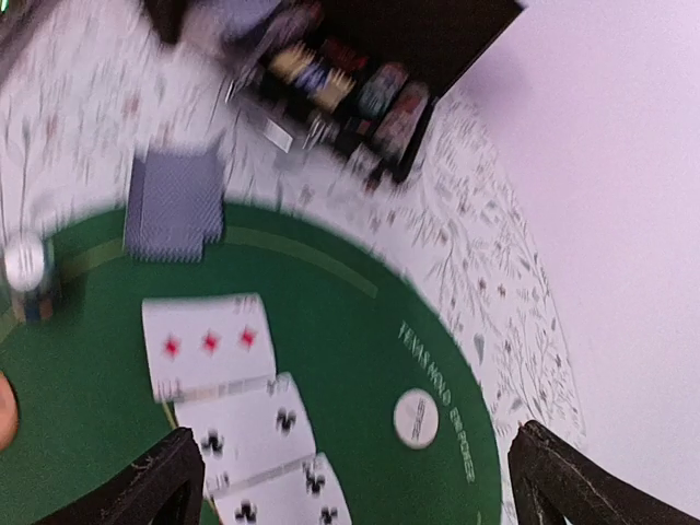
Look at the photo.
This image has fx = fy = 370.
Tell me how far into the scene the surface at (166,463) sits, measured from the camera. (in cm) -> ~7.6 cm.
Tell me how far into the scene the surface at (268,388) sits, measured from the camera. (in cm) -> ~23.8 cm.
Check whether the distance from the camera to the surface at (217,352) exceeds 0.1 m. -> Yes.
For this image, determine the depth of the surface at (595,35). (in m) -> ~0.445 m.
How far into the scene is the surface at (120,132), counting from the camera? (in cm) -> ~25.9 cm.
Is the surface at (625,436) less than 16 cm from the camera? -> No.
